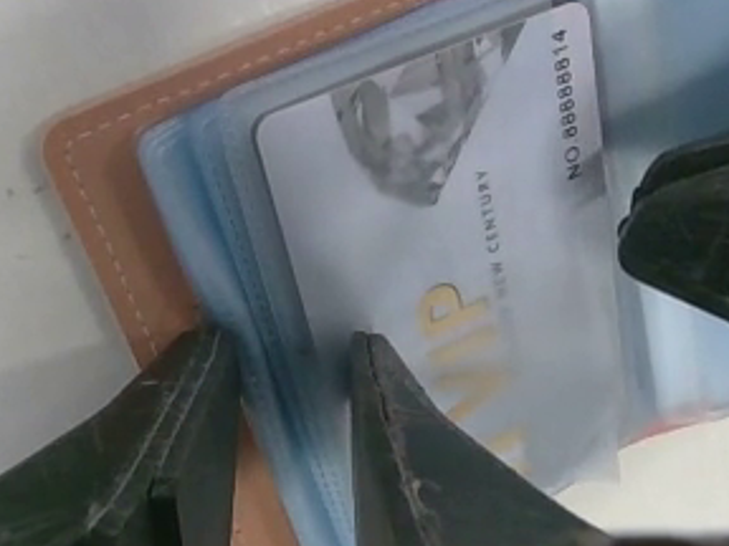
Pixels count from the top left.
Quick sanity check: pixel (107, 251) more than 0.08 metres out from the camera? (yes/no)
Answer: yes
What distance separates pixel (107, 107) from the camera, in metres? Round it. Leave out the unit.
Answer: 0.13
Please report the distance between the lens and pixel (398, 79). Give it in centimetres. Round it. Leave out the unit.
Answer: 14
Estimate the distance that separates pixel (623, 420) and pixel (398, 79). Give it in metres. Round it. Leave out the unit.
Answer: 0.09
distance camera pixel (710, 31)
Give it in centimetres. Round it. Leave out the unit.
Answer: 16
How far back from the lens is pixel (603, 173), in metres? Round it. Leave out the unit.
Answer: 0.16
